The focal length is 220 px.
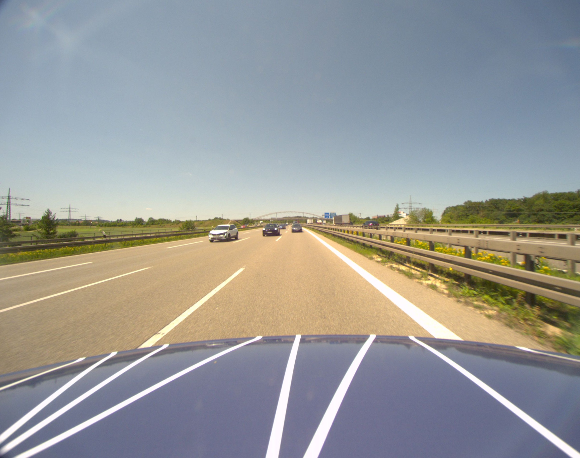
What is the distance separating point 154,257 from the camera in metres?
12.5

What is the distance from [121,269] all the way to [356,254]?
33.9ft

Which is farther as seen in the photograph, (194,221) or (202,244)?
(194,221)

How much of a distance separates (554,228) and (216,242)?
41.4 metres

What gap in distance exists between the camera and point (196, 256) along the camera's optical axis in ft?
41.0

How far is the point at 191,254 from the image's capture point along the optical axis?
1328cm

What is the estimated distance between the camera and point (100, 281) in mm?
7432

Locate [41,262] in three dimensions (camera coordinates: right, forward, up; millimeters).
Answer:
(-13051, 12154, -1730)

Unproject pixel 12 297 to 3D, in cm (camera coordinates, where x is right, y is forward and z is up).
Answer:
(-703, 591, -174)

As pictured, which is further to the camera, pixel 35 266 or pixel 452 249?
pixel 35 266

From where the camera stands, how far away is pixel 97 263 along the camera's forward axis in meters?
11.1

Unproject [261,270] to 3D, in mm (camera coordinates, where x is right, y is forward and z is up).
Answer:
(-1000, 7990, -1485)

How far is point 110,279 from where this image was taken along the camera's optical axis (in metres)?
7.53

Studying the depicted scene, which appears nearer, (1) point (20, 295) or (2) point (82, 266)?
(1) point (20, 295)

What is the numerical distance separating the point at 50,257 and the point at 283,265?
13.8 m

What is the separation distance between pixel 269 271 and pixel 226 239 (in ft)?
45.7

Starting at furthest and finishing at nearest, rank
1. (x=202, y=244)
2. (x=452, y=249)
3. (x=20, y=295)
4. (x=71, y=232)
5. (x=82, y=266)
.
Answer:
(x=71, y=232) → (x=202, y=244) → (x=82, y=266) → (x=20, y=295) → (x=452, y=249)

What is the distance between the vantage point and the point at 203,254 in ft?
43.1

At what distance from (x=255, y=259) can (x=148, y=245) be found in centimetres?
1501

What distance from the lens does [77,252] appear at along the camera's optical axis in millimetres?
14465

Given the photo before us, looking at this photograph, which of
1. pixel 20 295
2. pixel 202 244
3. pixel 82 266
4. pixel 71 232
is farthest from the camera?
pixel 71 232

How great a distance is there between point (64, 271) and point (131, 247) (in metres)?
9.69

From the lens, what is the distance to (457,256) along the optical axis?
7819mm
